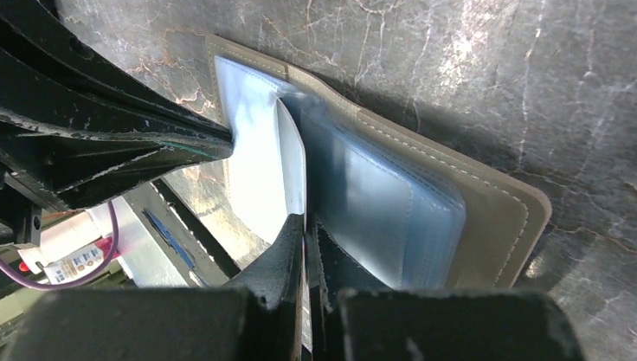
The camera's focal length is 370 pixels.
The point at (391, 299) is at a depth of 33 millimetres.
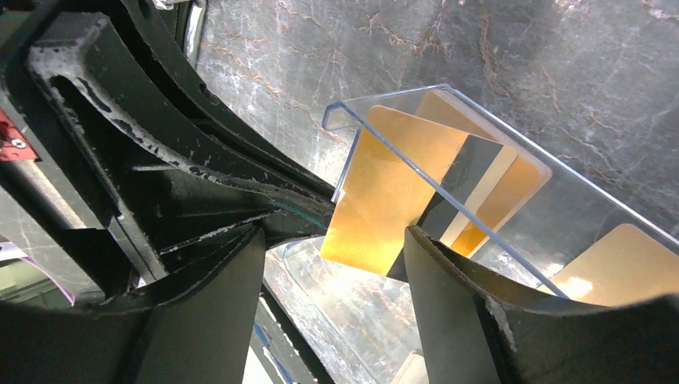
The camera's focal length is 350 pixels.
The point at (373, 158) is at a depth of 128 millimetres.
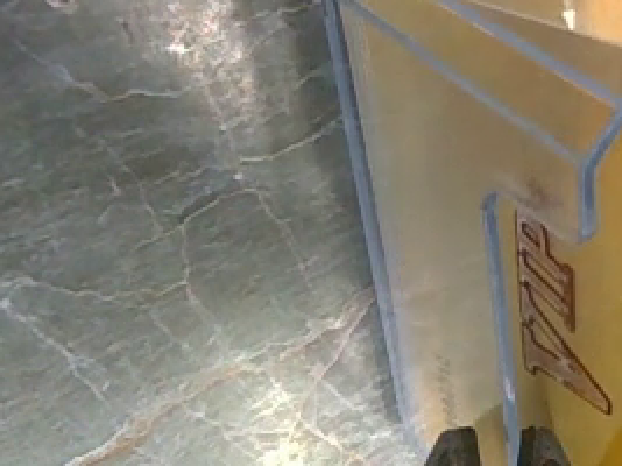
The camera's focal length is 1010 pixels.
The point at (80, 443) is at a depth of 158 millimetres.
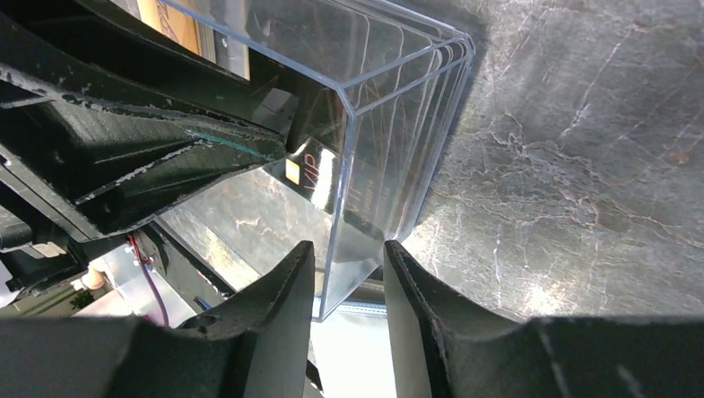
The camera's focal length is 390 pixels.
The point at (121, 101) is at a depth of 121 millimetres.
